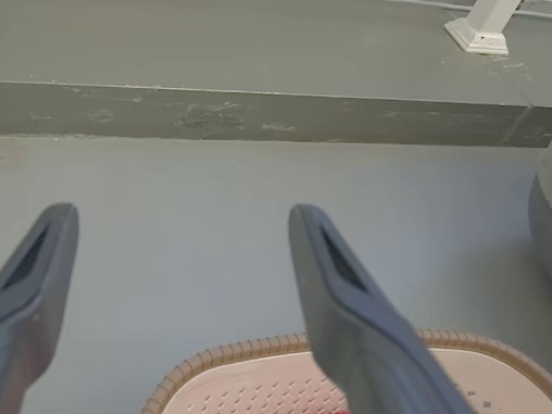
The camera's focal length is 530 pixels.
Checking: how far is the basket at pixel column 231, row 405 from my camera right now?
[1] 894 mm
[2] 582 mm
[3] 380 mm
[4] 1372 mm
3
Give the depth of the raised concrete step at pixel column 122, row 100 relative to the camera.
[1] 304 mm
[2] 156 mm
[3] 81 mm
[4] 590 mm
4
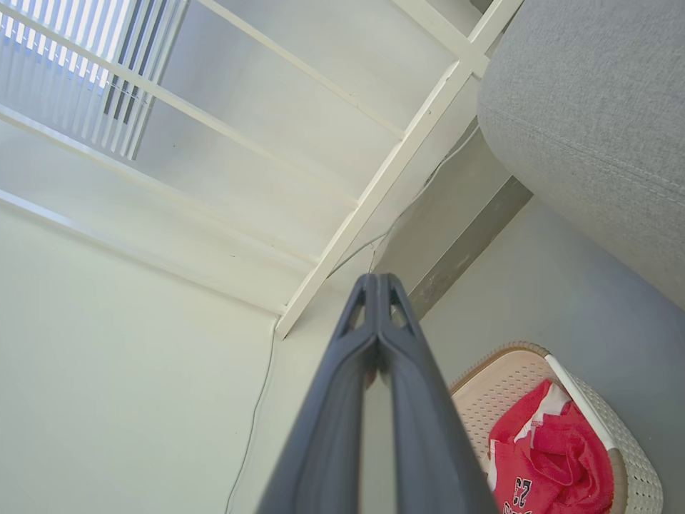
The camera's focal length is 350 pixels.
Checking: how far is the basket at pixel column 637, row 471 from my camera right now?
[1] 917 mm
[2] 291 mm
[3] 517 mm
2
Give the depth of the spot at pixel column 295, row 41 relative to the camera.
[1] 613 mm
[2] 868 mm
2
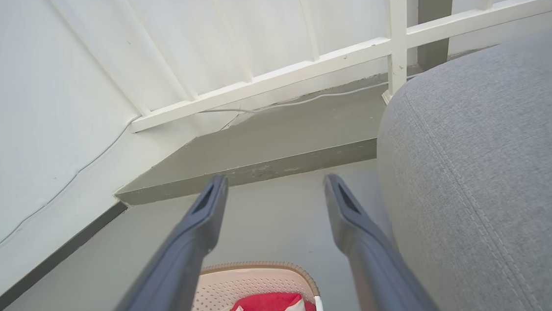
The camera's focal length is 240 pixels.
Checking: how far is the basket at pixel column 227, row 290 from my camera right now?
[1] 265 mm
[2] 458 mm
2
Give the depth of the spot at pixel column 300, row 233 relative to the camera.
[1] 403 mm
[2] 587 mm
[3] 854 mm
[4] 1242 mm
2
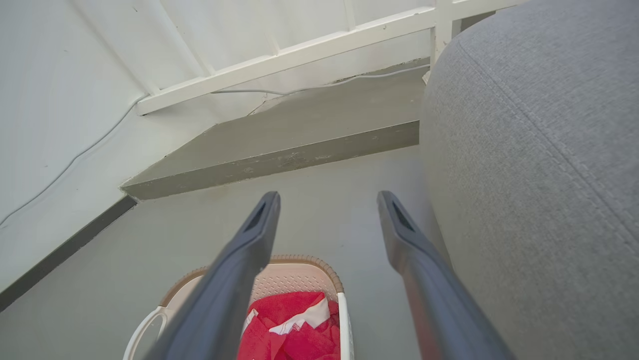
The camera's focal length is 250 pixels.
Checking: how far is the spot at pixel column 559, row 254 from my camera right now?
[1] 478 mm
[2] 243 mm
[3] 124 mm
[4] 63 mm
3
Give the depth of the spot at pixel column 581, row 145 relative to the camera.
[1] 66 mm
[2] 129 mm
[3] 182 mm
[4] 92 mm
2
